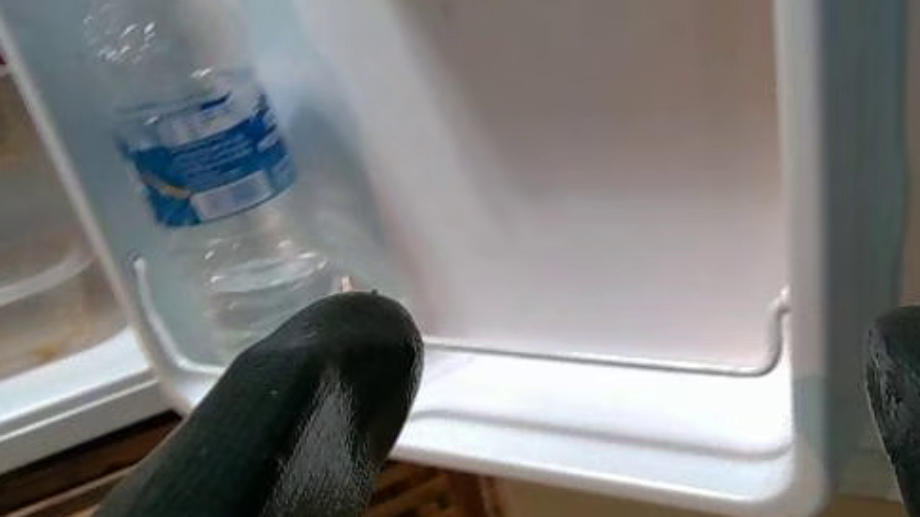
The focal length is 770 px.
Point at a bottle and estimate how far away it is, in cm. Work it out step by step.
Location: (194, 124)
Endpoints: (122, 152), (257, 85)
Apparent span = sqrt((257 - 122)^2 + (152 - 85)^2) = 151 px
Actual span: about 5.9 cm
Depth = focal length * actual span / apparent span = 770 * 5.9 / 151 = 30.1 cm
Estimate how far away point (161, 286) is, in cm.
35.3
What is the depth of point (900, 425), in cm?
9.2
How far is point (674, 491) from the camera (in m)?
0.258
